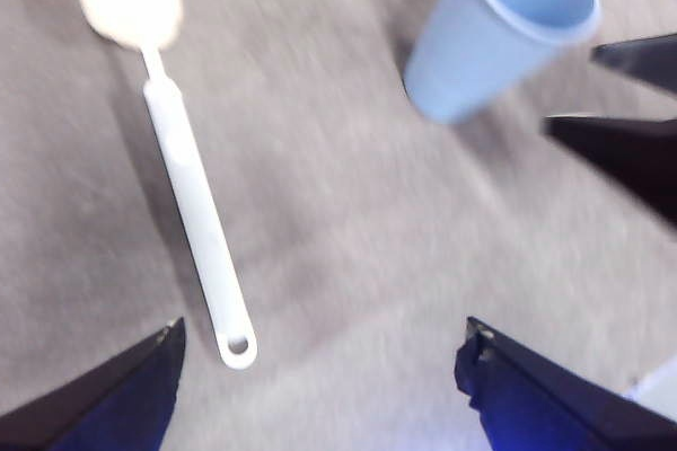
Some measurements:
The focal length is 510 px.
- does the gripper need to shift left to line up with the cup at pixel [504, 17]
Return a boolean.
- False
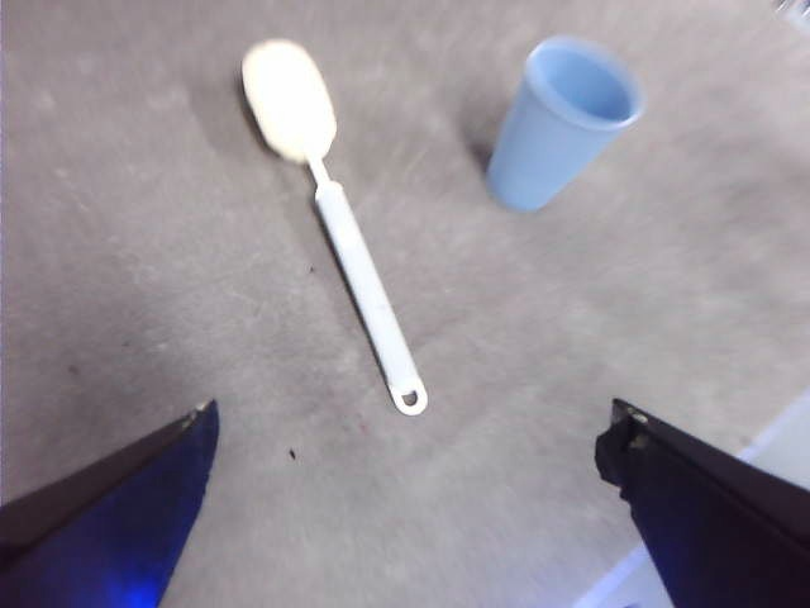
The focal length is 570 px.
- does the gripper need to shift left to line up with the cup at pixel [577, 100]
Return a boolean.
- False
